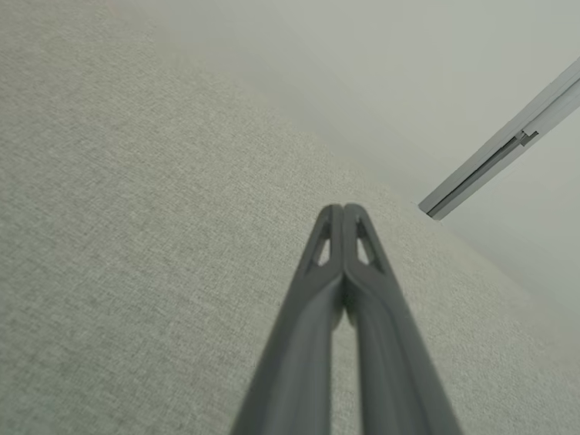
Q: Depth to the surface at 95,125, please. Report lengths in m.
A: About 0.265 m from the camera.
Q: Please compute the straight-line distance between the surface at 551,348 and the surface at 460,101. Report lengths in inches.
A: Best guess: 17.5 in.
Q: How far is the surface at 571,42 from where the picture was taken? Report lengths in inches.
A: The surface at 571,42 sits about 21.2 in away.
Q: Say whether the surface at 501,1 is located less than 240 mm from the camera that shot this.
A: Nope.
